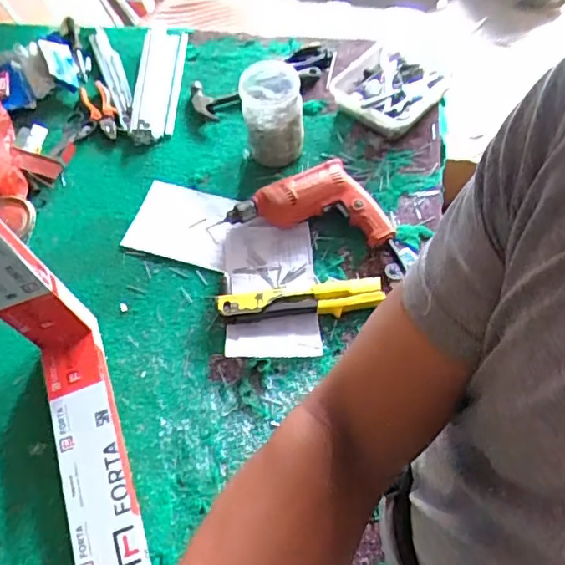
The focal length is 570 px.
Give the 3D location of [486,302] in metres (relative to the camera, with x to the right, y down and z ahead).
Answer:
(0.098, 0.010, 0.273)

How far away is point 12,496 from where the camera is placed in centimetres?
74.7

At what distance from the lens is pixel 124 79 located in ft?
3.834

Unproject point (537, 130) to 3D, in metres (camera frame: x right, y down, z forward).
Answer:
(0.117, -0.070, 0.262)

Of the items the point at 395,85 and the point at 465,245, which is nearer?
the point at 465,245

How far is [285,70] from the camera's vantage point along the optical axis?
1.027 metres

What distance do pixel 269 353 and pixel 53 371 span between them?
11.96 inches

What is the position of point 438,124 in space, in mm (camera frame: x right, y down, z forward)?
(294, -297, 1072)

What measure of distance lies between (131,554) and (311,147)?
2.327 feet

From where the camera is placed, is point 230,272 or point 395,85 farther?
point 395,85

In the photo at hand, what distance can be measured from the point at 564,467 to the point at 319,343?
0.597 meters

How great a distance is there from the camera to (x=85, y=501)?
0.705 metres

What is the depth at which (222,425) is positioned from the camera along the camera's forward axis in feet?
2.570

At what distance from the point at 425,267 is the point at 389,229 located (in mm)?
609

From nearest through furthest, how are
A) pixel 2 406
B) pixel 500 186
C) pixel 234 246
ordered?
pixel 500 186
pixel 2 406
pixel 234 246

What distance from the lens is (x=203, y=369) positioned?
831 millimetres

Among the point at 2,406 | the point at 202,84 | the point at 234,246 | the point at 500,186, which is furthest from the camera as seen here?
the point at 202,84

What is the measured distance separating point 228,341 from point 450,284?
0.570 metres

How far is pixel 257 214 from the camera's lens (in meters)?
0.926

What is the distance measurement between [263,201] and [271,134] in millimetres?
119

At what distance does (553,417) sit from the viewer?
24.1 cm

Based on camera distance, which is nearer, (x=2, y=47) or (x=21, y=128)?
(x=21, y=128)

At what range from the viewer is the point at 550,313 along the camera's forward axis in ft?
0.785
